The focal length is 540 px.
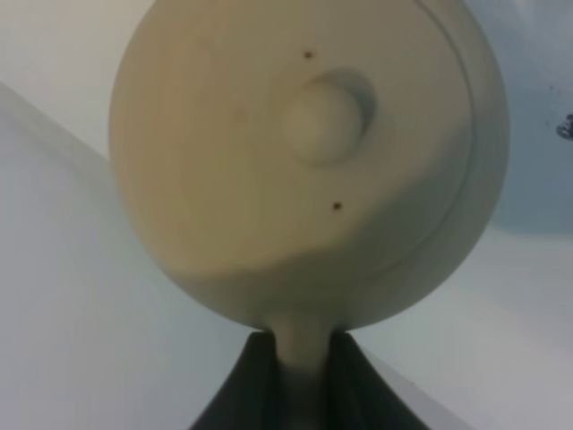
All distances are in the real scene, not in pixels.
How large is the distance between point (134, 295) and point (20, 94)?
0.569 ft

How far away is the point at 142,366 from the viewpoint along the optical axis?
40.6cm

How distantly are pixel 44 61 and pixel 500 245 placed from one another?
0.982 ft

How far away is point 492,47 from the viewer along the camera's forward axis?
0.588 feet

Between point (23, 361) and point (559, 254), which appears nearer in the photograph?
point (559, 254)

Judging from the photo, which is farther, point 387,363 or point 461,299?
point 387,363

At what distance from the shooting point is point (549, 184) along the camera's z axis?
0.20m

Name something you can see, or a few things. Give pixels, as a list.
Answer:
- brown teapot [303, 161]

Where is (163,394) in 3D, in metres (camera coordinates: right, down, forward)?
(-0.090, 0.133, 0.403)

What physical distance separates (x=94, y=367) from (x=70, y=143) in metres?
0.17

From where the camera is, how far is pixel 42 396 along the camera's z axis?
1.275 feet

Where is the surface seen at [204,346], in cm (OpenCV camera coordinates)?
(-6.1, 9.9, 40.8)

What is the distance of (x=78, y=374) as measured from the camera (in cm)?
39.8

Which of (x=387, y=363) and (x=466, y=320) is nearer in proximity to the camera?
(x=466, y=320)

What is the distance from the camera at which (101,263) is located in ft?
1.37

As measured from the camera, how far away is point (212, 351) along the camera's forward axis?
16.04 inches

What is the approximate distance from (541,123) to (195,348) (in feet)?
0.98

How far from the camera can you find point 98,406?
0.40 m
